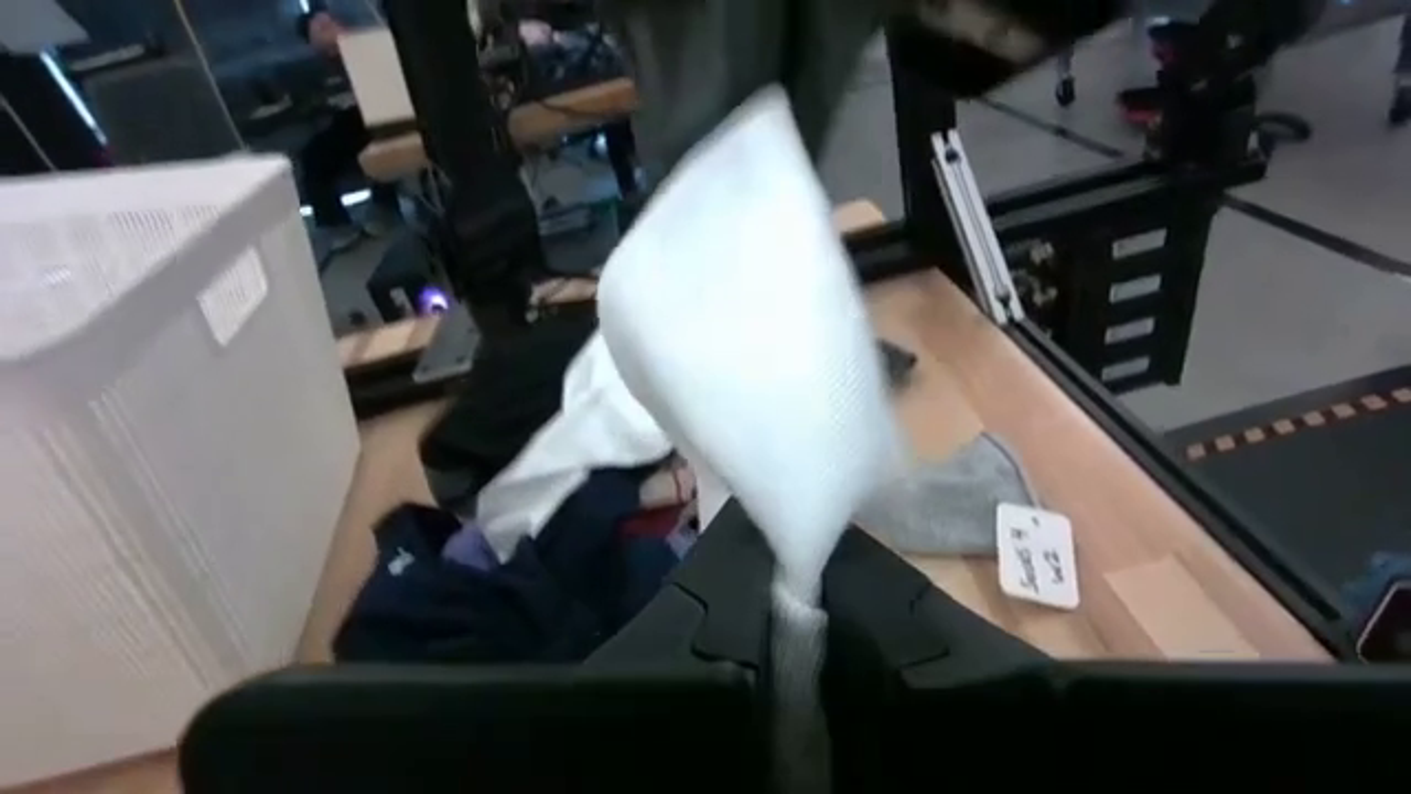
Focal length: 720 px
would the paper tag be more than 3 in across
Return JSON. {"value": false}
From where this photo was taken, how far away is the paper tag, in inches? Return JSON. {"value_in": 12.8}
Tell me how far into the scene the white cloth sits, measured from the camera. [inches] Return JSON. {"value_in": 3.3}
